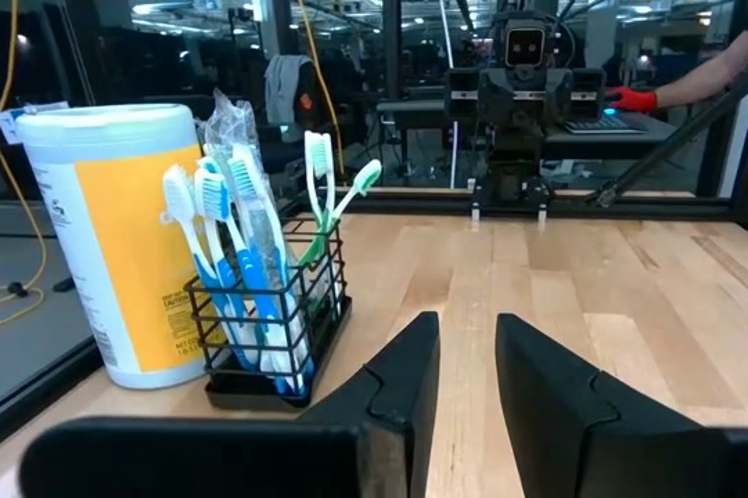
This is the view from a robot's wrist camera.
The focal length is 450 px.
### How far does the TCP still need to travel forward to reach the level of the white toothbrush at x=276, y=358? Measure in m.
~0.181 metres

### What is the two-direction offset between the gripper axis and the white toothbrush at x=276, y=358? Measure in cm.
11.8 centimetres left, then 12.7 centimetres down

